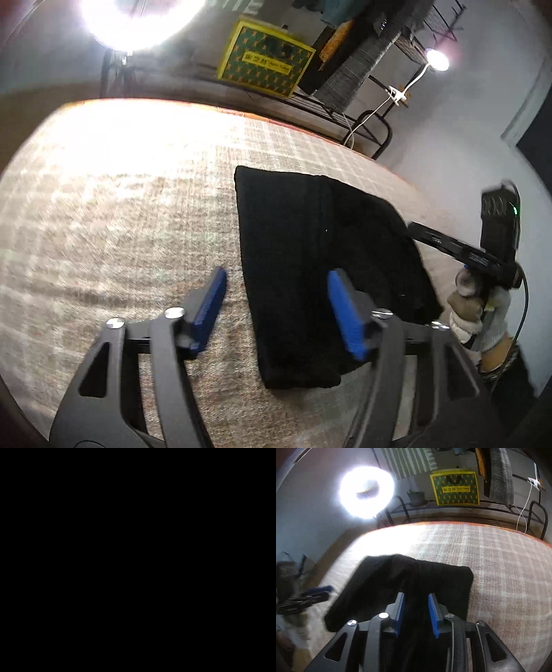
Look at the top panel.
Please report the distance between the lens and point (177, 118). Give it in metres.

0.29 m

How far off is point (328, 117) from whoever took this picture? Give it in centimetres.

102 cm

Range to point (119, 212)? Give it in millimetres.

162 mm

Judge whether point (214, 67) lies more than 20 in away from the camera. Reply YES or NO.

YES

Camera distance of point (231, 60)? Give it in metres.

0.63 m

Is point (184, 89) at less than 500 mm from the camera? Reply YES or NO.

NO

